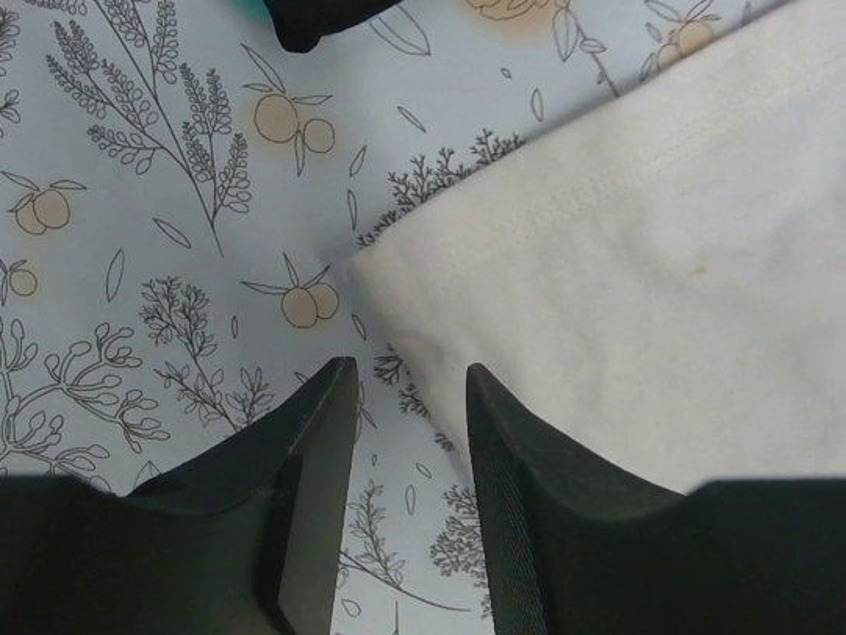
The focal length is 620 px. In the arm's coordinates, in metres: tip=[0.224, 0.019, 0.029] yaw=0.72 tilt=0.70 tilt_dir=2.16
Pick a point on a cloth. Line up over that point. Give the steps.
Cloth: pixel (685, 272)
Going straight down, the gripper lands at: (400, 360)
Offset right in the image: about 0.076 m
Offset up in the image: about 0.023 m
Image right, in the arm's axes = (cos(yaw), sin(yaw)) = (cos(0.72), sin(0.72)) = (0.752, 0.659)
Image up, in the arm's axes = (-sin(yaw), cos(yaw)) = (-0.659, 0.752)
Move = offset right * image right + offset up * image up = 0.076 * (0.752, 0.659) + 0.023 * (-0.659, 0.752) = (0.042, 0.067) m
Goal = tip + move = (0.224, 0.019) + (0.042, 0.067) = (0.266, 0.086) m
Length of the move = sqrt(0.042^2 + 0.067^2) = 0.079 m
Lined up already (within 0.02 m)? 0.079 >= 0.02, so no
